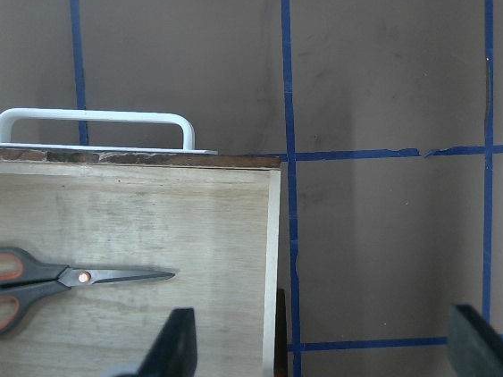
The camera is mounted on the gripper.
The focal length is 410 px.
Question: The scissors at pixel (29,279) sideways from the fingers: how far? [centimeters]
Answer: left 24.0

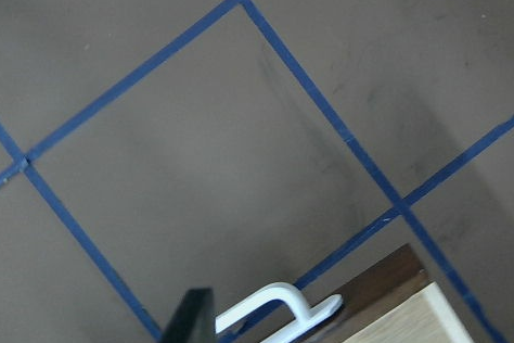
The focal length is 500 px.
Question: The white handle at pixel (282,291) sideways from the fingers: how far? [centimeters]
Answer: left 4.0

